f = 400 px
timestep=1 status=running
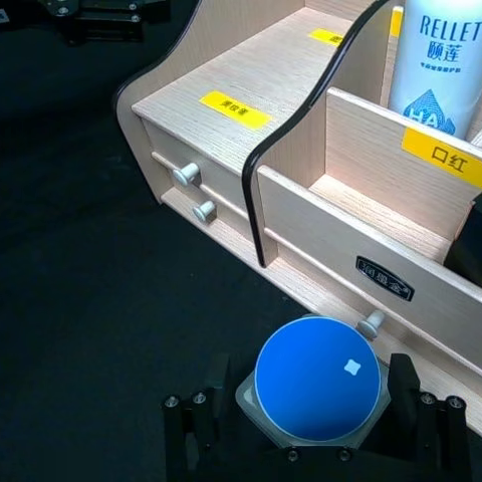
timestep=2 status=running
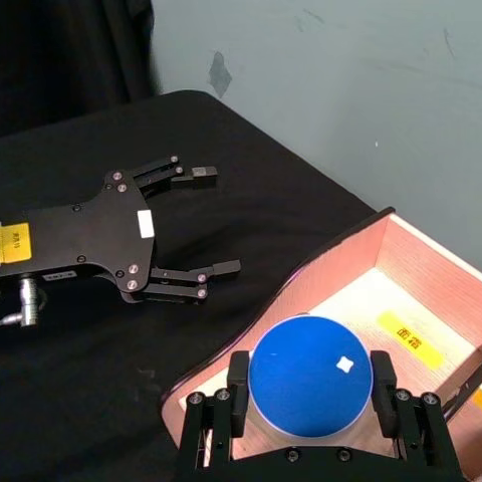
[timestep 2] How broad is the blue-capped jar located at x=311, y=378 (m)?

0.046 m

